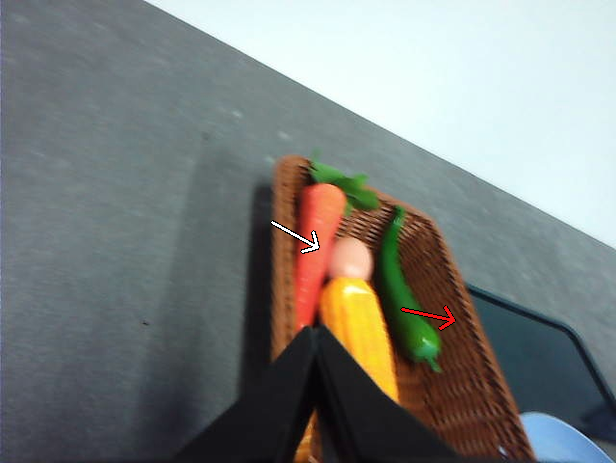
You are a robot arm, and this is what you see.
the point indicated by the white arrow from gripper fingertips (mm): 241
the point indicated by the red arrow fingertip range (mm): 298
